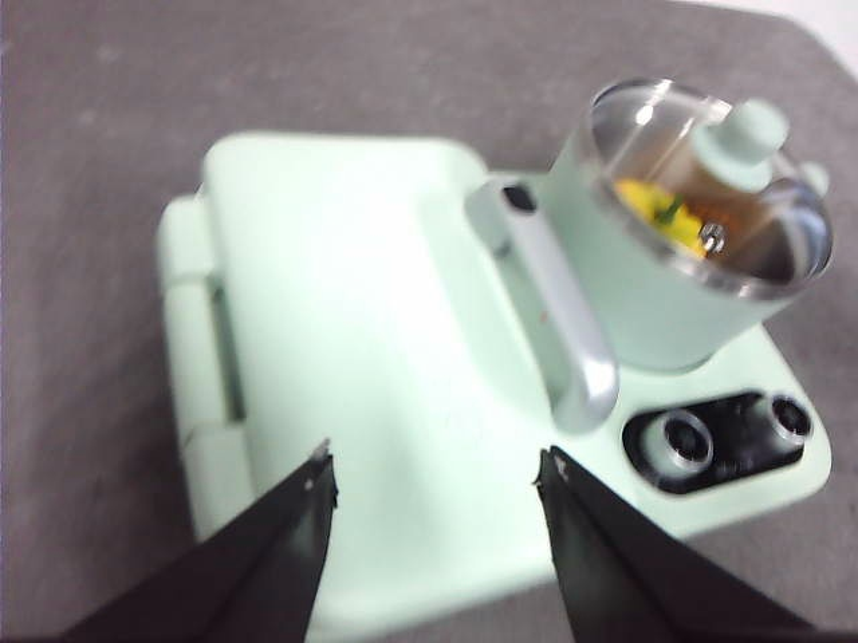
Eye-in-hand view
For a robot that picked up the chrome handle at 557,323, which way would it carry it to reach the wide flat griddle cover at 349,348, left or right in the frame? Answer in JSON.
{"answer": "left"}
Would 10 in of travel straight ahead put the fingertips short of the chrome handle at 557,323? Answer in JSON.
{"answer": false}
